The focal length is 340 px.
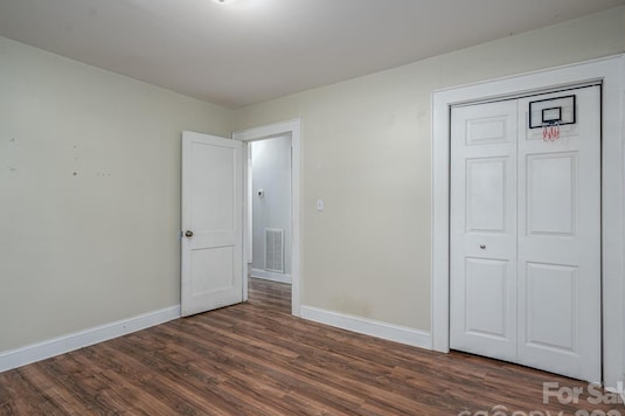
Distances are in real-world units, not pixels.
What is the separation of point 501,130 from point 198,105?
3.16m

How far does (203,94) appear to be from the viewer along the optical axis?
3.80 meters

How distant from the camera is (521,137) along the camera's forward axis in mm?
2722

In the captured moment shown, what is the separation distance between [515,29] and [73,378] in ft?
13.4

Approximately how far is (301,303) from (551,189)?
99.2 inches

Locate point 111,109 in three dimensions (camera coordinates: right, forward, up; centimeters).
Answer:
(-193, 314, 95)

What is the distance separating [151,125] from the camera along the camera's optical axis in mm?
3491

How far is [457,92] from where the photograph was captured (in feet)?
9.55

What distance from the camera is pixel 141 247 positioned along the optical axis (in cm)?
341

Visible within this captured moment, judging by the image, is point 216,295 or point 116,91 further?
point 216,295

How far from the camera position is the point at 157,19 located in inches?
89.1

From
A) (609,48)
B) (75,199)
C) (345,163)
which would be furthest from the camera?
(345,163)

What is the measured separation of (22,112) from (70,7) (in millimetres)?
1015

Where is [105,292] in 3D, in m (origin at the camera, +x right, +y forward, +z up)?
(-1.95, 3.10, -0.79)

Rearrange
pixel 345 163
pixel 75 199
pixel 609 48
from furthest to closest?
1. pixel 345 163
2. pixel 75 199
3. pixel 609 48

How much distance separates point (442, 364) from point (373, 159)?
72.0 inches

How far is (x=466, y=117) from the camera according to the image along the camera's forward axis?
294cm

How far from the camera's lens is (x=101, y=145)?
306 centimetres

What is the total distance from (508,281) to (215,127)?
11.4 ft

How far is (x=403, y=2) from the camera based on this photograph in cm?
220

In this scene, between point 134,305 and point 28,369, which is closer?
point 28,369

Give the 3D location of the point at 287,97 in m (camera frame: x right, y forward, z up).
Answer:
(-0.29, 3.94, 1.28)

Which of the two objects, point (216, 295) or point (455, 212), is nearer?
point (455, 212)
